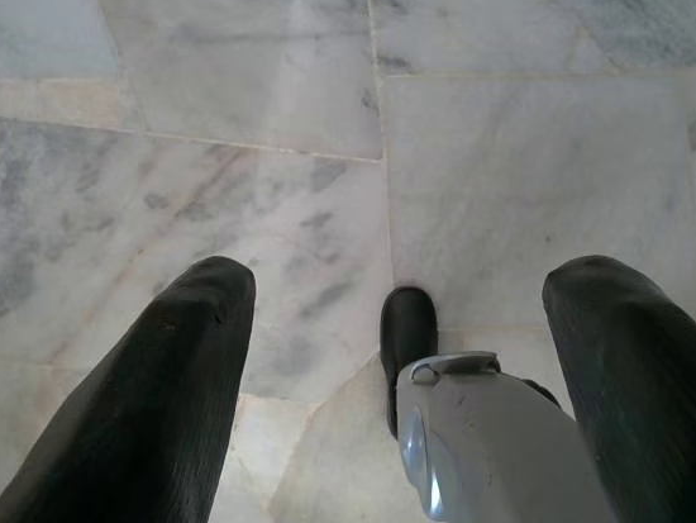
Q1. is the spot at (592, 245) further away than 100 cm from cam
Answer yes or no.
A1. No.

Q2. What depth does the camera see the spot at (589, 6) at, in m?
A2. I'd estimate 0.620 m.

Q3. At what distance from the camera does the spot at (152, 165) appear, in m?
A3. 0.654 m.

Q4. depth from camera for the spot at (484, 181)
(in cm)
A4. Maybe 63.5 cm.

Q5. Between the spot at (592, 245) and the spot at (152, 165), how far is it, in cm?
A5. My estimate is 57.0 cm.

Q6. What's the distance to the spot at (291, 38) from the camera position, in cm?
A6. About 63.7 cm from the camera.

